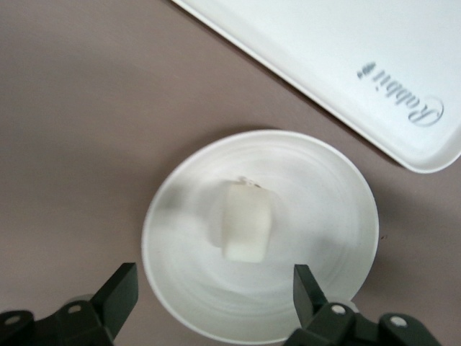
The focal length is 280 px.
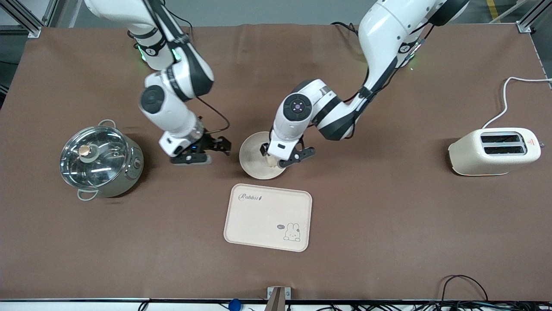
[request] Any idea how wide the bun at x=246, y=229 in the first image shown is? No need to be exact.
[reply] 42 millimetres.
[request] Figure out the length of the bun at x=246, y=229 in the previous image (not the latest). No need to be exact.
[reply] 67 millimetres.
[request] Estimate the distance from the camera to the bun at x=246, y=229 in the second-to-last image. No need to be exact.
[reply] 230 millimetres.
